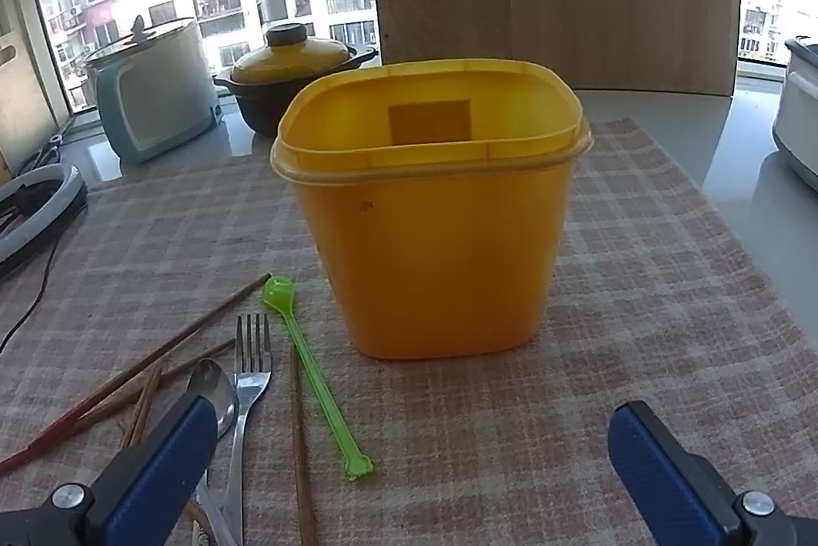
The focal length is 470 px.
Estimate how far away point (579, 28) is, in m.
0.556
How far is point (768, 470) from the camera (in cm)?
18.6
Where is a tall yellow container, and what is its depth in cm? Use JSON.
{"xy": [428, 175], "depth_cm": 18.0}
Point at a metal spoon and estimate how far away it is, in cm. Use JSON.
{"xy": [210, 380], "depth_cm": 26.0}
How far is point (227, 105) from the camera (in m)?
0.655
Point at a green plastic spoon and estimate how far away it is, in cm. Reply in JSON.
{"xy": [278, 289], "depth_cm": 32.4}
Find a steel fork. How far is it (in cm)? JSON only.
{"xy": [252, 349], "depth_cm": 29.3}
